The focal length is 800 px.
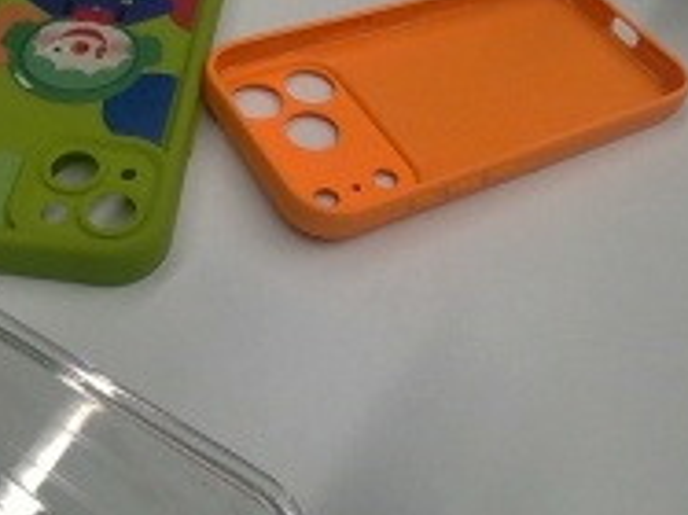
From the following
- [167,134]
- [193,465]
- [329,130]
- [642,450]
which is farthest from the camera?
[329,130]

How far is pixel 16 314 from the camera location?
0.194 metres

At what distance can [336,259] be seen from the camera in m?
0.220

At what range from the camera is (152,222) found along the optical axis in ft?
0.663

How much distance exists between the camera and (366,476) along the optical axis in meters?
0.184

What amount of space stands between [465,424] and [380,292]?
4.2 cm

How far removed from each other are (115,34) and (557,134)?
0.140 m

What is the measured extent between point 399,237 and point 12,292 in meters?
0.105

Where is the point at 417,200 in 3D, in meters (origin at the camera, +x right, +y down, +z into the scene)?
(0.020, -0.016, 0.228)

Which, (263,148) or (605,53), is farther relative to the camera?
(605,53)

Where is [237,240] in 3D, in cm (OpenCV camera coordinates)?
(-3.0, -0.5, 21.8)

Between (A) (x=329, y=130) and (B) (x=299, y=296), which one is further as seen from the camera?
(A) (x=329, y=130)

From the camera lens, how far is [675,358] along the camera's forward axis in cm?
21.8

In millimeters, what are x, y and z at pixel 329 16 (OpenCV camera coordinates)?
(-5, -79, 263)

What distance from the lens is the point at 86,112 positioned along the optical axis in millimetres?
223

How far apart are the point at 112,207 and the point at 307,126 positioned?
70 mm

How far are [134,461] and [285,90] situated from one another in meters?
0.128

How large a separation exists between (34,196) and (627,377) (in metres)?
0.160

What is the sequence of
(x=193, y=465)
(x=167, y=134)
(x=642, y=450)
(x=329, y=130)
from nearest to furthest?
1. (x=193, y=465)
2. (x=642, y=450)
3. (x=167, y=134)
4. (x=329, y=130)

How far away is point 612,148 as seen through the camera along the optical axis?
26.3cm

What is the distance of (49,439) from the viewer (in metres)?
0.176

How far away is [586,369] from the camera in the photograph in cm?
21.1

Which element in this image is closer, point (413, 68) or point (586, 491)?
point (586, 491)
